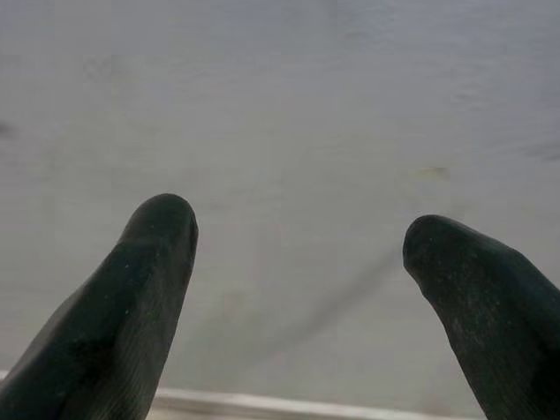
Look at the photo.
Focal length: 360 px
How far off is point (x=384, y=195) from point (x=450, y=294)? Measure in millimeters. Approximately 211 mm.
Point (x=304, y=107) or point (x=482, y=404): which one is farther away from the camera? Point (x=304, y=107).
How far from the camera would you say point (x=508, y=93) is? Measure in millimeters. Approximately 224 mm.
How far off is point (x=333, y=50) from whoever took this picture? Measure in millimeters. Approximately 215 mm.
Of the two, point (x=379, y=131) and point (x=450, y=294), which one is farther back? Point (x=379, y=131).
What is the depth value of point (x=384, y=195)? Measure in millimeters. Approximately 286 mm.
